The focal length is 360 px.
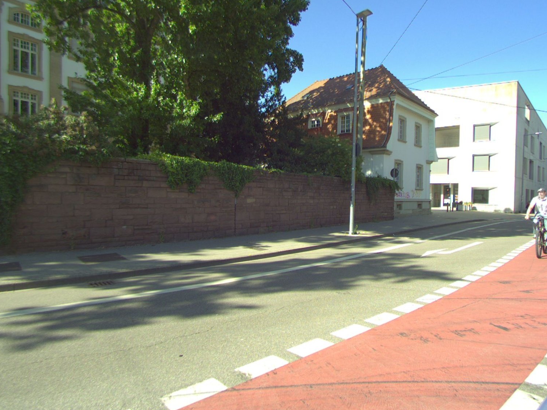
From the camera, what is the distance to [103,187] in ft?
32.2

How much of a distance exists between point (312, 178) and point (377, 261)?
7.81 m

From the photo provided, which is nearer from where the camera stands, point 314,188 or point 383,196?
point 314,188

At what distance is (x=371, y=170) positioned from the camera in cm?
2394

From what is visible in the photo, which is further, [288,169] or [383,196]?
[383,196]

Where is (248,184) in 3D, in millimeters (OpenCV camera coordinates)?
(-930, -717, 13307)

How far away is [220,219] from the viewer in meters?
12.5

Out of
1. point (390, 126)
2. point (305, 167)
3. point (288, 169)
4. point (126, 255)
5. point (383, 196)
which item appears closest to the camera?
point (126, 255)

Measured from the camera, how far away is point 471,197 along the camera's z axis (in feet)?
133

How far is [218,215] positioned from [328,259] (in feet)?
15.4

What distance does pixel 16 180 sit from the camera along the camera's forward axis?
27.5ft

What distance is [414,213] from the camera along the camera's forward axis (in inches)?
1054

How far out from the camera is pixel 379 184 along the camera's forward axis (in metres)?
20.5

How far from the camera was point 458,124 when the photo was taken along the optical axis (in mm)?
42103

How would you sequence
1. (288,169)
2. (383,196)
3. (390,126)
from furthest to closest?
1. (390,126)
2. (383,196)
3. (288,169)

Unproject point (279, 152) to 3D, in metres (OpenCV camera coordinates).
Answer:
(0.31, -2.45, 17.42)

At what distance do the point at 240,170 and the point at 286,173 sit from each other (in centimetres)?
264

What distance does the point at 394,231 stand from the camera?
1570 centimetres

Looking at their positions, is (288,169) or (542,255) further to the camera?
(288,169)

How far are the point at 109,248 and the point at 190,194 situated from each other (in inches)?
115

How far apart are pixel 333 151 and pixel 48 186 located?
40.9 feet

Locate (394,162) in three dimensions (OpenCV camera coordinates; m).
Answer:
(8.25, -2.81, 24.31)

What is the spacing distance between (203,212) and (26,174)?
491 cm
